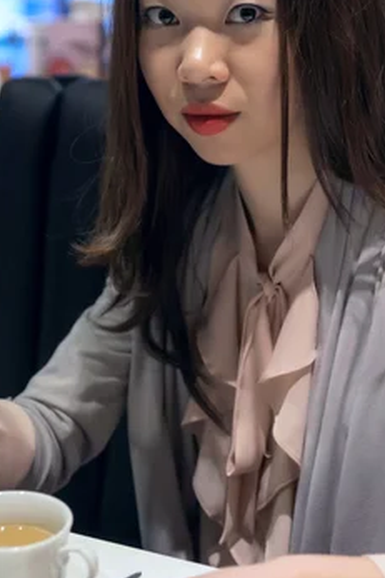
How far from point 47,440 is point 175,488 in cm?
17

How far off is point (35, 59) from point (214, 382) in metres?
3.83

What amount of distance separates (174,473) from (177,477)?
0.03ft

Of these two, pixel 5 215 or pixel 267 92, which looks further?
pixel 5 215

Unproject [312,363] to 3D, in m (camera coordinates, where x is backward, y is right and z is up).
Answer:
(-1.02, 0.12, -0.07)

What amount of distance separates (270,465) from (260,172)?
0.97ft

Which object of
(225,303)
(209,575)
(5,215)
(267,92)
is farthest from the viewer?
(5,215)

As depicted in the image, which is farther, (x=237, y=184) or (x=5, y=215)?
(x=5, y=215)

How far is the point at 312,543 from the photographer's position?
1016mm

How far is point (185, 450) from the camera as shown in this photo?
1.16 m

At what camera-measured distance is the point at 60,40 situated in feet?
15.6

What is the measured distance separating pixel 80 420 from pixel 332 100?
0.44 meters

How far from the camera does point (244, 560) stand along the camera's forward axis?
42.4 inches

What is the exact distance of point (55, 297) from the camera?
53.4 inches

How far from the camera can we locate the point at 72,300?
1.35m

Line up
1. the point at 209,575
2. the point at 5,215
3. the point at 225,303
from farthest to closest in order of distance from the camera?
the point at 5,215 > the point at 225,303 > the point at 209,575

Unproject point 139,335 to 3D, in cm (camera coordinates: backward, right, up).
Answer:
(-112, -6, -5)

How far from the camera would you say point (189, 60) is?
879 mm

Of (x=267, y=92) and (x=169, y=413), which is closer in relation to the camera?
(x=267, y=92)

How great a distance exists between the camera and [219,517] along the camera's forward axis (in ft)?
3.64

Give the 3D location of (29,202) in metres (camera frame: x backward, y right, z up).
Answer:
(-1.36, -0.21, 0.11)

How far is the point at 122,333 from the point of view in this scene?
1.14 metres

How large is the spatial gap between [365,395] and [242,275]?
19cm
